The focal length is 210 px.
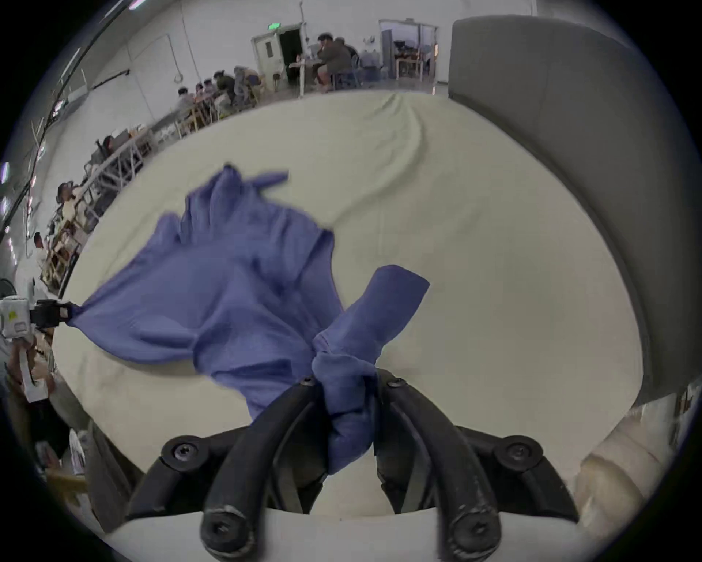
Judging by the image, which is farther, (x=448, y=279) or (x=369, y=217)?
(x=369, y=217)

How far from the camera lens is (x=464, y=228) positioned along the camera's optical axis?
0.796 feet

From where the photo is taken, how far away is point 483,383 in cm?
15.8

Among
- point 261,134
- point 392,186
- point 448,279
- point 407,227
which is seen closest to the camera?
point 448,279

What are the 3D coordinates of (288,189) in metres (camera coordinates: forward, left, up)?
(0.308, 0.101, 0.149)

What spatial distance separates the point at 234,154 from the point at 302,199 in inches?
14.08

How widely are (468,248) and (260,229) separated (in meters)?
0.264

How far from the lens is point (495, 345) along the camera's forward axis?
171mm

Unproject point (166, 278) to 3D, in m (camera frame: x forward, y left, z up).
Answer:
(0.230, 0.274, 0.003)

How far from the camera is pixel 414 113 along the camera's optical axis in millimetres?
507

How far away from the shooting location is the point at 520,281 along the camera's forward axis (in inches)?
7.84

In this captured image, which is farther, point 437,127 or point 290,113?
point 290,113

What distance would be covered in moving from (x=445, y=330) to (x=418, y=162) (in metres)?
0.306

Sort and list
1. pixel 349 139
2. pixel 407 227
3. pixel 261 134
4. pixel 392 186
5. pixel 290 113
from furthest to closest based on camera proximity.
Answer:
pixel 290 113 → pixel 261 134 → pixel 349 139 → pixel 392 186 → pixel 407 227

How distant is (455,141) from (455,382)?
1.672ft

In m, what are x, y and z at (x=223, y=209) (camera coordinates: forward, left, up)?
(0.264, 0.193, 0.108)

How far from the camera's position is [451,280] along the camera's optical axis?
8.17 inches

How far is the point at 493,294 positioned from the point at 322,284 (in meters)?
0.193

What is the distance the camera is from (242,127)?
607mm

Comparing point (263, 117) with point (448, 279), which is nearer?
point (448, 279)

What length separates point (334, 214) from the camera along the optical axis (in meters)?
0.267

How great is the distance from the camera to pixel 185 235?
0.261m

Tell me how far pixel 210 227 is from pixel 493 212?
426 millimetres
